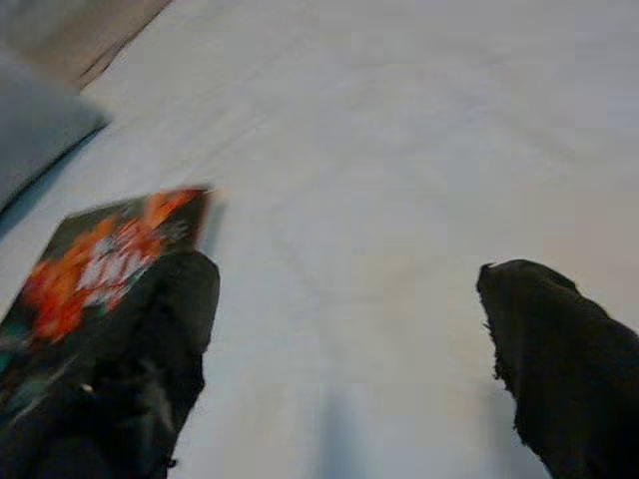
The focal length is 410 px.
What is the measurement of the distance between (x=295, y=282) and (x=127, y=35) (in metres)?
0.68

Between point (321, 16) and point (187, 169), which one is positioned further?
point (321, 16)

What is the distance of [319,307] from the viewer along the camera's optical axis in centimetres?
24.4

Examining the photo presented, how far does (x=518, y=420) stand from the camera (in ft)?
0.27

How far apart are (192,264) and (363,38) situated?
1.440ft

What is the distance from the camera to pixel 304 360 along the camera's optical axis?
0.738 feet

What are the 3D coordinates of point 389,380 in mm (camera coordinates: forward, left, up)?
(204, -36, -72)

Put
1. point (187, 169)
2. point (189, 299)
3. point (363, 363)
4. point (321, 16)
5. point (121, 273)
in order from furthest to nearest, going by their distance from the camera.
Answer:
point (321, 16), point (187, 169), point (121, 273), point (363, 363), point (189, 299)

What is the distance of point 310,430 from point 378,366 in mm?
47

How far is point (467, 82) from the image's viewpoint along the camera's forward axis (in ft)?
1.14

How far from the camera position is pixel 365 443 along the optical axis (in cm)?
19.0

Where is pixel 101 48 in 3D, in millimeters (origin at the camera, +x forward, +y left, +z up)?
(677, 365, 319)

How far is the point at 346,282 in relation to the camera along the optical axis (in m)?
0.25

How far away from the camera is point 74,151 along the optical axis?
0.48 m

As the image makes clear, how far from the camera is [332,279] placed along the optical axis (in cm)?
25.4

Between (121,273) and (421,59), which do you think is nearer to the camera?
(121,273)

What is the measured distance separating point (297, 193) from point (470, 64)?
0.662 feet

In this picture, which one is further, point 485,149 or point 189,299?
point 485,149

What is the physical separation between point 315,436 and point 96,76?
2.200 ft

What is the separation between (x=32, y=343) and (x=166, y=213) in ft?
0.40

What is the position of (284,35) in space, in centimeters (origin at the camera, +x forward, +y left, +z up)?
(52.2, 4.5, 26.2)

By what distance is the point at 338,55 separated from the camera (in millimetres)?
444

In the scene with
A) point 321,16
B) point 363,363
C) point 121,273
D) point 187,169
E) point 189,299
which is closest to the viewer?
point 189,299
